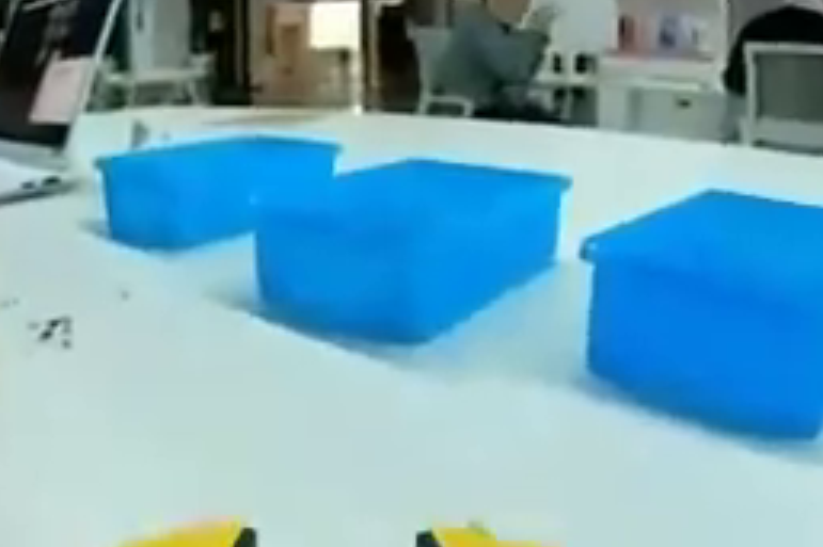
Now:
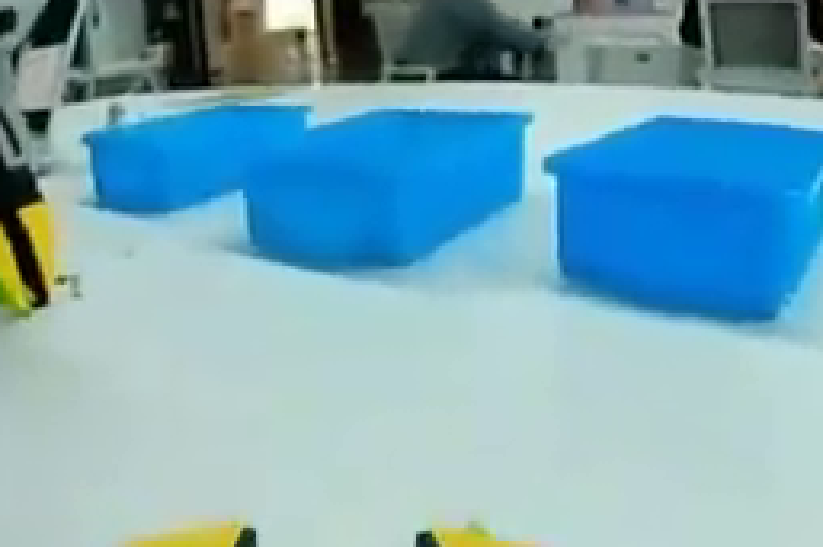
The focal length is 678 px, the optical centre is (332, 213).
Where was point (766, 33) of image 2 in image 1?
[810, 87]
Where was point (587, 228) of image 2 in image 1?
[622, 320]
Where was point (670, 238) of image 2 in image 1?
[713, 341]
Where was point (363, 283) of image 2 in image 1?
[376, 360]
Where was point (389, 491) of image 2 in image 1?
out of view
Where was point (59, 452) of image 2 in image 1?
[20, 532]
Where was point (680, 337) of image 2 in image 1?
[712, 454]
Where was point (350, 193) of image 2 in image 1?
[368, 257]
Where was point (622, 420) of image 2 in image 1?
out of view
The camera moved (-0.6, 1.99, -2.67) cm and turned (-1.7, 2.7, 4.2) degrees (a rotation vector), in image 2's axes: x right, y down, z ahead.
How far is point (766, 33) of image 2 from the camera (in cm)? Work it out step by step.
Match in image 1: (810, 87)
Lens distortion: too large to triangulate
Depth ≈ 209.3 cm
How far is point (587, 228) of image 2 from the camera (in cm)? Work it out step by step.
Match in image 1: (622, 320)
Lens distortion: too large to triangulate
Depth ≈ 28.1 cm
